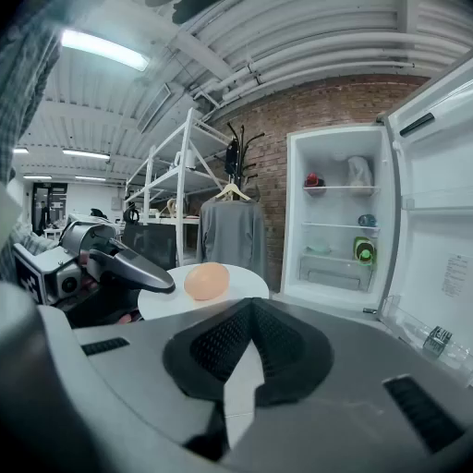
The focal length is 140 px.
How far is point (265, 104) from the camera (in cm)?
127.1
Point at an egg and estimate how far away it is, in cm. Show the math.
Position in the image: (208, 281)
Edge pixels: (206, 263), (206, 299)
Size in the image = 299 - 263 = 36 px
Real size ~ 4.2 cm
Distance = focal length * real size / size in the image = 140 * 4.2 / 36 = 16.3 cm
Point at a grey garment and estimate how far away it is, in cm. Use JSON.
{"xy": [230, 236], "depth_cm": 92.8}
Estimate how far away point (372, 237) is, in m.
0.659
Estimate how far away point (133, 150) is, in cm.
230.8
